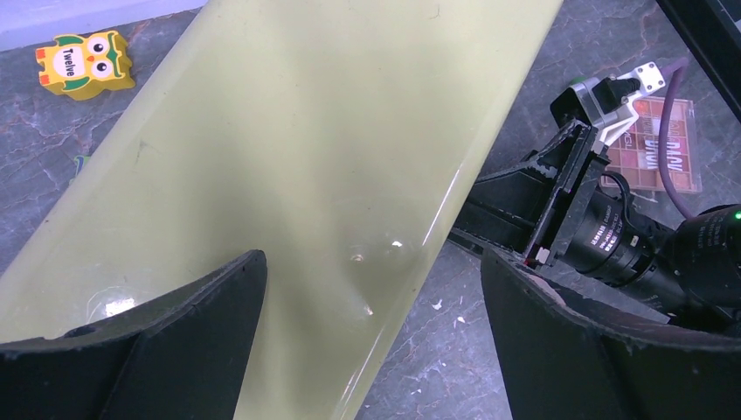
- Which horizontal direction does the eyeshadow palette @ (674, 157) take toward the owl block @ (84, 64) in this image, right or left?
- left
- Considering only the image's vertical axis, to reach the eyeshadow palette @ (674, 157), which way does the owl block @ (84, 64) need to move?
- down
